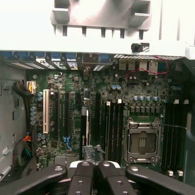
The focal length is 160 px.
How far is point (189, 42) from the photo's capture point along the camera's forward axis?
14.32 inches

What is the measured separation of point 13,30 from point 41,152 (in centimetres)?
25.6

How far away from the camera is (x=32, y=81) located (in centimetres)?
31.3

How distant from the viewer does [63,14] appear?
30.2 cm

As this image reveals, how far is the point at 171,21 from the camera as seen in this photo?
1.172ft

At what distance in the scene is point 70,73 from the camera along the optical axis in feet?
1.06

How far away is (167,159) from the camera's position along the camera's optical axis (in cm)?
35.1

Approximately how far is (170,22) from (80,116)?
0.28m

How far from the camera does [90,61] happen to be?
21.3cm

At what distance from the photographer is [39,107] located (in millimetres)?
319

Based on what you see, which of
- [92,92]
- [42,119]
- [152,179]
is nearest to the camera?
[152,179]

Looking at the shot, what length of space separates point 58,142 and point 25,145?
6.7cm

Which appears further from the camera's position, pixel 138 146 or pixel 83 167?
pixel 138 146

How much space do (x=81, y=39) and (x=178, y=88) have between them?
24.9cm

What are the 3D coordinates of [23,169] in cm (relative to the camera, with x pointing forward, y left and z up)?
(24.6, 11.6, -11.3)

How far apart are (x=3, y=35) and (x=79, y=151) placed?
25.2 centimetres

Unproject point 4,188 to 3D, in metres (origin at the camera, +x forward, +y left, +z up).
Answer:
(0.076, 0.046, -0.045)

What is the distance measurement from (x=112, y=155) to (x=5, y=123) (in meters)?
0.21

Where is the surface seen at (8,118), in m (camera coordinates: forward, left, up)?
(0.240, 0.137, -0.032)

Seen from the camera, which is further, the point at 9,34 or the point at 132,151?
the point at 132,151

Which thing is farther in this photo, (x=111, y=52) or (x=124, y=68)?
(x=124, y=68)

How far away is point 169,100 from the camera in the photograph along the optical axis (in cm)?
34.4

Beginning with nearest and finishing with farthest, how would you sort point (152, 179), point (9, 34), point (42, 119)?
point (152, 179), point (9, 34), point (42, 119)
